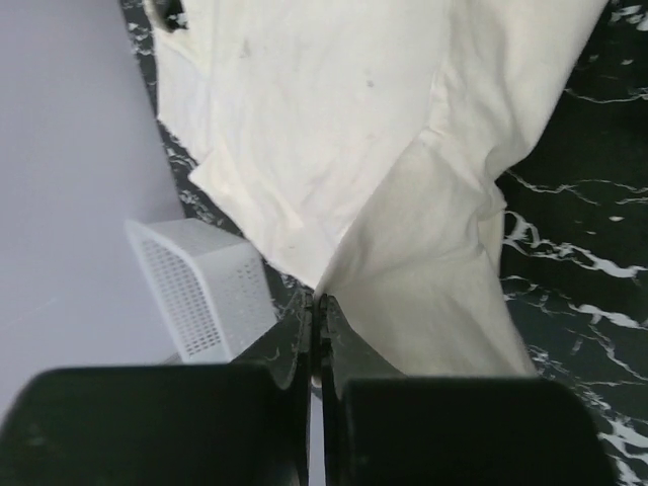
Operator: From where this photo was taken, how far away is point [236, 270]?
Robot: About 0.50 m
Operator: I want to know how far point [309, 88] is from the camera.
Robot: About 0.33 m
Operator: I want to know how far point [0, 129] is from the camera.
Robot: About 0.50 m
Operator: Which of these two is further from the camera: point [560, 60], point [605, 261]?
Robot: Point [605, 261]
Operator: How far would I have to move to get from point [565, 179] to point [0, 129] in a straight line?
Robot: About 0.62 m
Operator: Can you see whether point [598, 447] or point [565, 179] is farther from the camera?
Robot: Point [565, 179]
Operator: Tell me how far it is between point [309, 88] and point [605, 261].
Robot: About 0.25 m
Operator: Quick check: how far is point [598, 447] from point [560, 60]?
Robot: About 0.20 m
